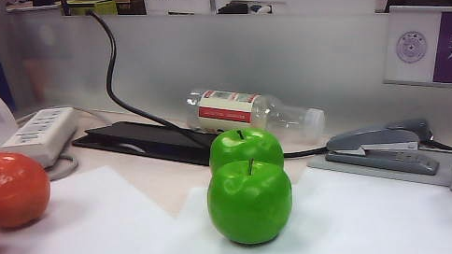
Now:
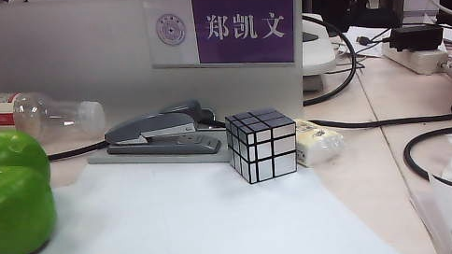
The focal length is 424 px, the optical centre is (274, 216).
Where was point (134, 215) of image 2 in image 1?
[354, 224]
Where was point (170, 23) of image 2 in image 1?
[412, 41]
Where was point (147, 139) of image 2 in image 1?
[365, 151]
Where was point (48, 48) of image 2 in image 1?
[289, 56]
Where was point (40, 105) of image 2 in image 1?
[272, 107]
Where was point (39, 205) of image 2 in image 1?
[283, 201]
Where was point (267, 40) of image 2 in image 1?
out of view
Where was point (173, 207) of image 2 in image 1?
[392, 224]
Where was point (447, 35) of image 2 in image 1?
out of view
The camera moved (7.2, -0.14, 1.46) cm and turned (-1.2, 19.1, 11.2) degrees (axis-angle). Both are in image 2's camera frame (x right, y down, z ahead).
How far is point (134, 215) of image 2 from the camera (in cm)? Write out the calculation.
Same point in image 1: (354, 224)
Lens distortion: small
With the camera's turn undone = (354, 224) rotated by (1.2, -19.1, -11.2) degrees = (211, 213)
Disparity in x = 211 - 134 = 77 px
Pixels from centre = 211 - 274 = -63 px
Depth = (focal length * move right - pixels from centre * move ahead) / disparity = (424 * 7.2 - (-63) * 1.46) / 77 = (3052.8 - (-91.98)) / 77 = 3144.78 / 77 = 40.8 cm
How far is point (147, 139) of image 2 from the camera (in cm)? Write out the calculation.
Same point in image 1: (365, 151)
Lens distortion: small
With the camera's turn undone = (365, 151) rotated by (1.2, -19.1, -11.2) degrees = (208, 140)
Disparity in x = 208 - 147 = 61 px
Pixels from centre = 208 - 274 = -66 px
Depth = (focal length * move right - pixels from centre * move ahead) / disparity = (424 * 7.2 - (-66) * 1.46) / 61 = (3052.8 - (-96.36)) / 61 = 3149.16 / 61 = 51.6 cm
